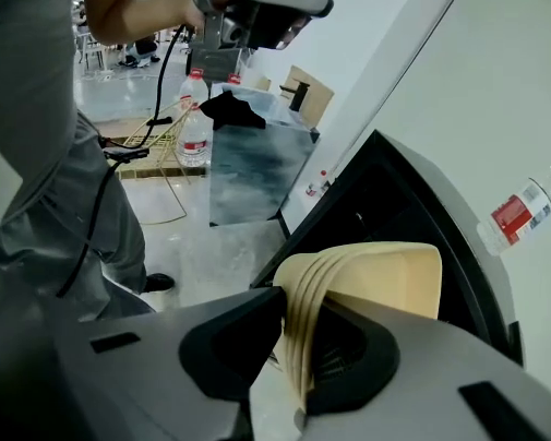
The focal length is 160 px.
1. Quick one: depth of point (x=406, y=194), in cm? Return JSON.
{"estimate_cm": 17}
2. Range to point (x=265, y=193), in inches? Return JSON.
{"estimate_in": 40}
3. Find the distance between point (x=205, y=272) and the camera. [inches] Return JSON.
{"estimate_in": 38}
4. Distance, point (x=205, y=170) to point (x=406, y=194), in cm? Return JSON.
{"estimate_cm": 141}
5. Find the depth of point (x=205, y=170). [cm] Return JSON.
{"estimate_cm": 131}
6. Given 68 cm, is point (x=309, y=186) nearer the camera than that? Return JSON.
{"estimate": false}
